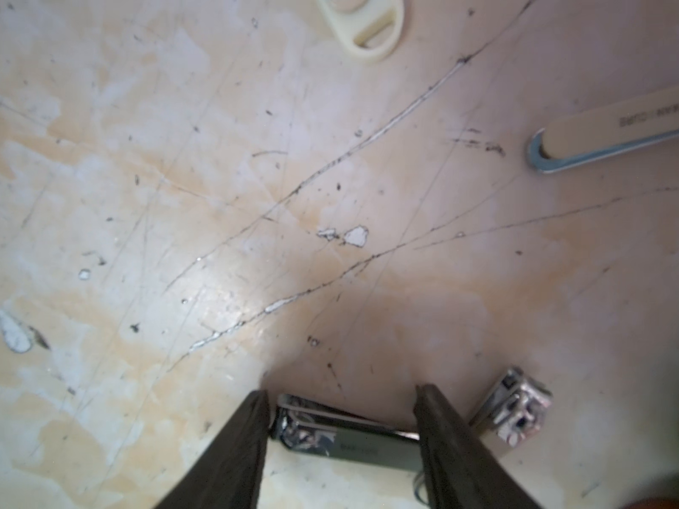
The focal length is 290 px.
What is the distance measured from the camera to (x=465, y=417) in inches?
3.92

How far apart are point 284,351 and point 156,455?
0.058m

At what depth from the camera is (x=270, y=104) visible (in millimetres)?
84

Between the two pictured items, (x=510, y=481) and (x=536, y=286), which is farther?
(x=536, y=286)

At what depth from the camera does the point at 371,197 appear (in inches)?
3.50

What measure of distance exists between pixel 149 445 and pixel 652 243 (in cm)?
17.9

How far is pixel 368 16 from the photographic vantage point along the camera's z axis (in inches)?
3.07

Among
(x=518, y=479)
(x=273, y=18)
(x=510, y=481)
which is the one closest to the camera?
(x=510, y=481)

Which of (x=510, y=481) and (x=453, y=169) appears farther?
(x=453, y=169)

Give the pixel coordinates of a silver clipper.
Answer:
(343, 434)

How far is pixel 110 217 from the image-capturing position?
88 millimetres

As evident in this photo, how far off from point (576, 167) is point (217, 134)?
4.33 inches

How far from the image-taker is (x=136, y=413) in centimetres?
9.8

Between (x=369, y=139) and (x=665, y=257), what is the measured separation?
0.102 m

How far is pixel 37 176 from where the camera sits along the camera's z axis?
86 mm

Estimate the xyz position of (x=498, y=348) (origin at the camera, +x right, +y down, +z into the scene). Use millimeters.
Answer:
(53, 29, 96)

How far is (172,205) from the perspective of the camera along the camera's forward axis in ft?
0.289

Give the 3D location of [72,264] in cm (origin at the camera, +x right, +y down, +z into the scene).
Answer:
(-8.5, 0.3, 9.0)
